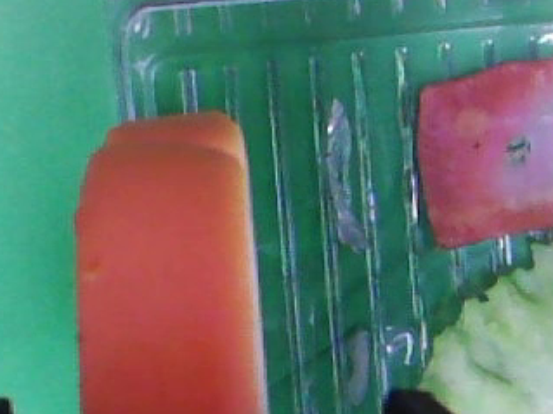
the point at (167, 186) or the point at (451, 141) nearer to camera
Use a full sentence.
Answer:
Between the point at (167, 186) and the point at (451, 141), the lens is nearest to the point at (167, 186).
Is it the case that the point at (40, 234) is closer to the camera than the point at (136, 366)?
Answer:
No.
Work out how far the point at (4, 329) is from the camera's viewpoint. [m] Use a full sentence.
Answer:
The depth of the point at (4, 329) is 0.212 m.
What distance is the point at (13, 135) from the camera at (m)? Use a full sentence.
Answer:
The z-distance from the camera to the point at (13, 135) is 0.210 m.
Please report the distance between the lens and the point at (78, 75). [m] Use a full sentence.
Answer:
The point at (78, 75) lies at roughly 0.211 m from the camera.
Distance, the point at (4, 329) to the point at (78, 75) (m)? Use a full sentence.
Answer:
Measured in 3D, the distance from the point at (4, 329) to the point at (78, 75) is 0.067 m.
